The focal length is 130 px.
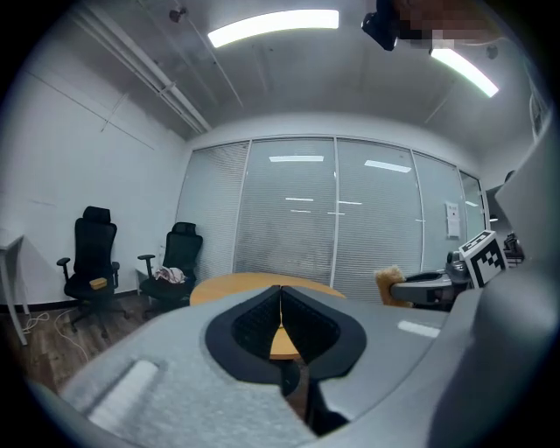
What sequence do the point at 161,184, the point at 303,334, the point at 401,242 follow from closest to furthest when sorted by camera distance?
the point at 303,334
the point at 401,242
the point at 161,184

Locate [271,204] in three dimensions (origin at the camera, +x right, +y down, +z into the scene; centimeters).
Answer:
(-9.5, -19.3, 150.3)

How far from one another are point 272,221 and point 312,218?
1.457 feet

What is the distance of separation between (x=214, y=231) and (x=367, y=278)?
187.1 cm

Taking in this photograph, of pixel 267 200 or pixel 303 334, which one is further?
pixel 267 200

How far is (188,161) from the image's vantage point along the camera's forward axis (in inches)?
73.20

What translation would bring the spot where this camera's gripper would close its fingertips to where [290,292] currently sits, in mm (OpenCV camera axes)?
(1, 4, -13)

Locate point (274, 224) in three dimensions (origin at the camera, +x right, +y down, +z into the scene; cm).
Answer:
(-6.3, 3.7, 146.4)

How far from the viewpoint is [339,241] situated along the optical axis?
130.0 cm

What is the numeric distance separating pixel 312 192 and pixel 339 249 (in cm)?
69.0

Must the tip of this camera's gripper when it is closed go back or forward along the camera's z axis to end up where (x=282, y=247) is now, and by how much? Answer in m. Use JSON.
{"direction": "forward", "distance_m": 1.299}

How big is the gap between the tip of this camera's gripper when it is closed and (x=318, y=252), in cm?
131.0

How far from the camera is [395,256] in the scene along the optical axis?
1155 millimetres

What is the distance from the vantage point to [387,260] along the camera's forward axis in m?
1.172

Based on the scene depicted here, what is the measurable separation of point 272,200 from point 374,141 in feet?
5.124

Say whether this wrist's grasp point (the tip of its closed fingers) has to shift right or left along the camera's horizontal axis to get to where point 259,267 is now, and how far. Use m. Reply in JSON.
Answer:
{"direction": "left", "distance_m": 0.238}

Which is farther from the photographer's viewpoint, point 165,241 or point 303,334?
point 165,241

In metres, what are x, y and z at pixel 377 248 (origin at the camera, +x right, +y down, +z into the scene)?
(1.044, 0.299, 1.212)

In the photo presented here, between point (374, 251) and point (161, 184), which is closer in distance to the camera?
point (374, 251)

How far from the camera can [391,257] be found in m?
1.165

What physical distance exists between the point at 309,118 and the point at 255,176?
45.11 inches

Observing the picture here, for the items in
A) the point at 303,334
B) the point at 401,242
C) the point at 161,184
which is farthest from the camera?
the point at 161,184

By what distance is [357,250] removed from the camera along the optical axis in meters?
1.251

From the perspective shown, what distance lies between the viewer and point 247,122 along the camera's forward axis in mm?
1746

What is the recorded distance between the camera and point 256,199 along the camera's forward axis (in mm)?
1547

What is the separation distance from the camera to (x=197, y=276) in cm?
157.1

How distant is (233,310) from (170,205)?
2.376m
